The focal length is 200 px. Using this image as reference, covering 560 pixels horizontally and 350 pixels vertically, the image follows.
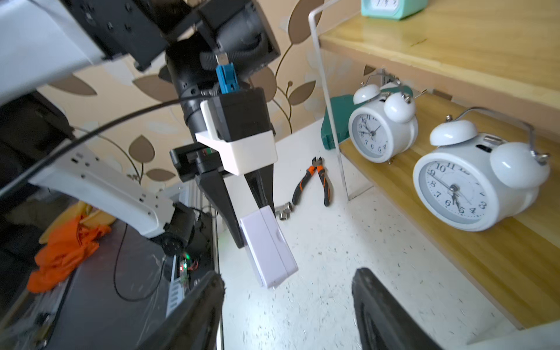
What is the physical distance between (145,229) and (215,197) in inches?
11.32

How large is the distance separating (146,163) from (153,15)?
0.648 meters

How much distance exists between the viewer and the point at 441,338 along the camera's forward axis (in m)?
0.279

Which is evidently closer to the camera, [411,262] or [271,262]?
[271,262]

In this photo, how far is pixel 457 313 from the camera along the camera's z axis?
0.947 feet

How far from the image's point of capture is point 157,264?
0.518 m

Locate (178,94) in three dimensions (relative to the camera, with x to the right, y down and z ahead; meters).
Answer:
(-0.111, -0.075, 0.204)

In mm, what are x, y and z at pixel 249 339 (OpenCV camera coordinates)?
(-65, 283, 354)

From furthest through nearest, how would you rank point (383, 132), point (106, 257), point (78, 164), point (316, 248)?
point (106, 257)
point (316, 248)
point (78, 164)
point (383, 132)

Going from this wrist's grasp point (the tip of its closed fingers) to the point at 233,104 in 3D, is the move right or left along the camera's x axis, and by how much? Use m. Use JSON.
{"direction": "left", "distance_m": 0.031}

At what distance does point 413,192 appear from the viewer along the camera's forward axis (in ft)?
0.835

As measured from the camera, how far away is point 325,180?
490mm

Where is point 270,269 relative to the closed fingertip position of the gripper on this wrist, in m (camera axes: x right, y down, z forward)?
(-0.013, 0.027, 0.069)

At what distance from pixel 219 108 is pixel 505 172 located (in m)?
0.215

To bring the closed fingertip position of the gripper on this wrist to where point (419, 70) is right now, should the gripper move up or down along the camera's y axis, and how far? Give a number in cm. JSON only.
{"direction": "up", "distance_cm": 11.6}

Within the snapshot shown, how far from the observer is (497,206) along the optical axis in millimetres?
159

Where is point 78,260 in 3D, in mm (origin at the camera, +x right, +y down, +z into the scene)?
(-655, 265, 621)

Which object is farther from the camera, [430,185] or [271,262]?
[430,185]

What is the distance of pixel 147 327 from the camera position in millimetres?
424

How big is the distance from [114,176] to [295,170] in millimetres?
396

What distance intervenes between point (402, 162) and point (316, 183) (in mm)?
250

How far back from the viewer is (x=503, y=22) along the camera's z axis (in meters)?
0.127

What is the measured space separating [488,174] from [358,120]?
0.528ft

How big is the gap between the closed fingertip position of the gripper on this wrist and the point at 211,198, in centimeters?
11.5

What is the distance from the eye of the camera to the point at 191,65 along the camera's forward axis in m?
0.189

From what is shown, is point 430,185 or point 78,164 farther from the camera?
point 78,164

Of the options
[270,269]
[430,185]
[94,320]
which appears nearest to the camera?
[270,269]
